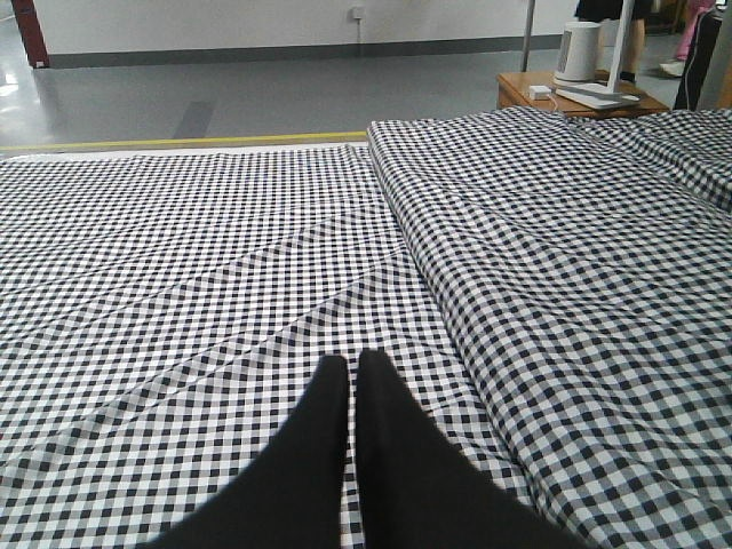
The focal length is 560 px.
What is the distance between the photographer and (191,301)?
2.978 ft

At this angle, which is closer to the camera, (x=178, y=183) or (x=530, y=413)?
(x=530, y=413)

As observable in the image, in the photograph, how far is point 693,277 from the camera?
0.754m

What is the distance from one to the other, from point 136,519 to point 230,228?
2.056ft

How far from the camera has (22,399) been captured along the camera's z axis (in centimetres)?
73.1

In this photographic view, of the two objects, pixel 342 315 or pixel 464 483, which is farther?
pixel 342 315

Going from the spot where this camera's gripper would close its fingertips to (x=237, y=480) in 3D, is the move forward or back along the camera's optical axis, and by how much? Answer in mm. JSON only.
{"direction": "back", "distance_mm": 51}

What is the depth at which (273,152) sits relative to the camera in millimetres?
1466

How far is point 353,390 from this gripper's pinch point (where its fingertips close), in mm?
24

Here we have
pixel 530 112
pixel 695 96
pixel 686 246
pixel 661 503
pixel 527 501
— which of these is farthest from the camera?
pixel 695 96

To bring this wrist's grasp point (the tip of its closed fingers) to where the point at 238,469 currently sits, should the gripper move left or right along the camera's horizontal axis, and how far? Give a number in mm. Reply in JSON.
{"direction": "left", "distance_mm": 131}

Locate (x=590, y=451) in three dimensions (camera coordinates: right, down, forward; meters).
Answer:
(0.217, 0.185, 0.531)

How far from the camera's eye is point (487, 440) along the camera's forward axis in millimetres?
646

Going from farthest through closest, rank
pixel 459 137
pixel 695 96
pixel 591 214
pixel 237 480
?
pixel 695 96 > pixel 459 137 > pixel 591 214 > pixel 237 480

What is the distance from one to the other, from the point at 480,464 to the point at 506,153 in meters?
0.745

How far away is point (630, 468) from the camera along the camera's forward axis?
0.506 meters

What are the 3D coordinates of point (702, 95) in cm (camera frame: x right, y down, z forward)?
(126.3, -57.2, 208.3)

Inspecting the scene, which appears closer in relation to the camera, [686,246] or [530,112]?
[686,246]

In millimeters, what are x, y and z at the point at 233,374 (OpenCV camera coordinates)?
(-163, 164, 753)

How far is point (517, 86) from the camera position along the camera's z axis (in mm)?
1964

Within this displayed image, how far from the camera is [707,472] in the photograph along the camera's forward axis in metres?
0.507

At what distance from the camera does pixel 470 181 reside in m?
1.106

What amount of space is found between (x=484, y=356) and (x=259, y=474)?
2.129 ft

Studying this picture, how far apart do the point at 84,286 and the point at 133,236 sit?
0.174 m

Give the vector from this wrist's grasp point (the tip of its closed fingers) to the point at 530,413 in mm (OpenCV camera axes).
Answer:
(181, 139, 475)

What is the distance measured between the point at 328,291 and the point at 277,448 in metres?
0.846

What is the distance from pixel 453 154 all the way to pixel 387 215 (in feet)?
0.717
